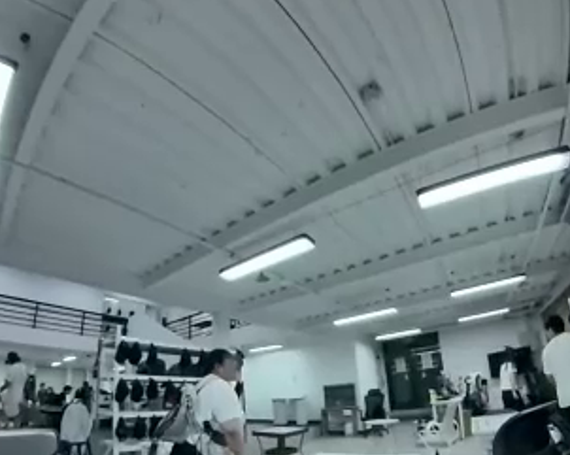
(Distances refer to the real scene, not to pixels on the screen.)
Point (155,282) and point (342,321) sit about 3.17 m from each other.
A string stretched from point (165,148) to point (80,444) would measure 3.00 m.
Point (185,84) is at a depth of 1.70 m.
